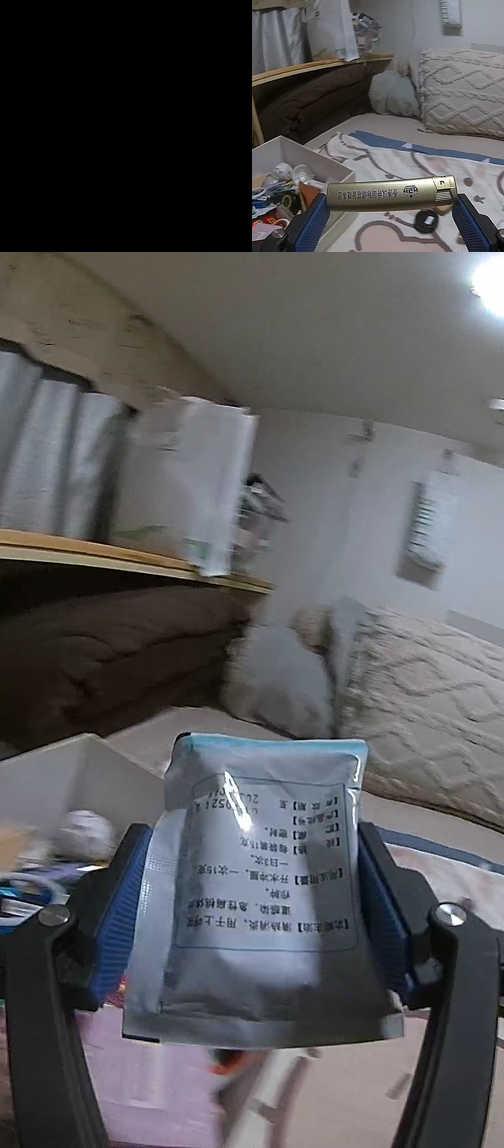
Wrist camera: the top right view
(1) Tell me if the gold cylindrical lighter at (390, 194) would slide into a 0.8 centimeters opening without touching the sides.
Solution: No
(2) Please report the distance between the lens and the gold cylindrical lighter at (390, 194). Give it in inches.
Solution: Roughly 4.2 inches.
